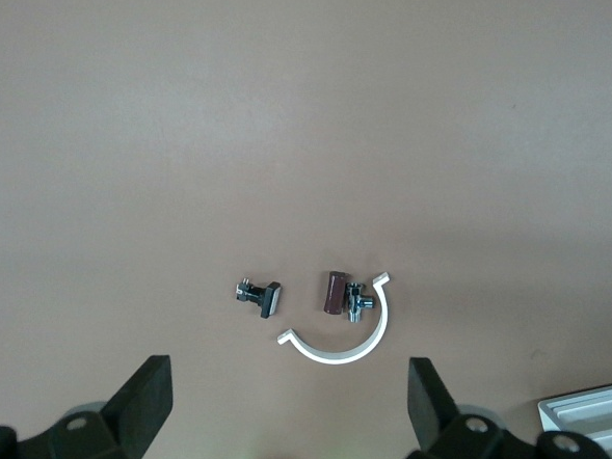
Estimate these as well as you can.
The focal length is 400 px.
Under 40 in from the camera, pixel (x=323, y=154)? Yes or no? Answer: Yes.
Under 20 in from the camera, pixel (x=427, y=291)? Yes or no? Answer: No.
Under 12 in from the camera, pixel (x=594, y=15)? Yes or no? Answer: No.
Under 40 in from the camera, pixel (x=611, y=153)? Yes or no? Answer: Yes.
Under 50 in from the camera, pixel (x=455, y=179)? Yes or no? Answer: Yes.
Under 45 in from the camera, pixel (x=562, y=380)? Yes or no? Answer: Yes.
